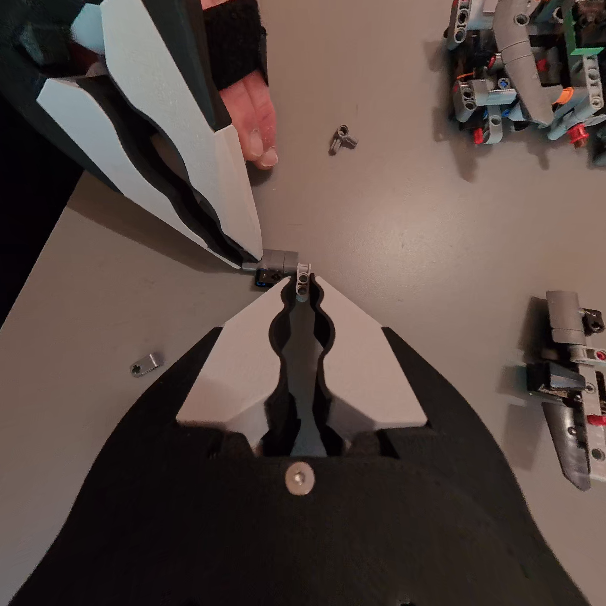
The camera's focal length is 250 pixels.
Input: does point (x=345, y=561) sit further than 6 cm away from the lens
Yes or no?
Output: no
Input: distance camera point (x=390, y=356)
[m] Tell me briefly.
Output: The distance between the lens and point (x=390, y=356) is 0.082 m.
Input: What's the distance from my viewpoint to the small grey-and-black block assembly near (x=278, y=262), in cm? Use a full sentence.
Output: The small grey-and-black block assembly near (x=278, y=262) lies at roughly 15.2 cm from the camera.
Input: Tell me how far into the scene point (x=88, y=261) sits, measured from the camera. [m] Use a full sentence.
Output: From the viewpoint of this photo, point (x=88, y=261) is 0.153 m away.
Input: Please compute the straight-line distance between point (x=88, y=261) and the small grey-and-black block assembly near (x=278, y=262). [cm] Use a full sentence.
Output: Taking depth into account, point (x=88, y=261) and the small grey-and-black block assembly near (x=278, y=262) are 11.4 cm apart.
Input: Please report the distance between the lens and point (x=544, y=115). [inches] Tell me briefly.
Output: The camera sees point (x=544, y=115) at a depth of 5.1 in.
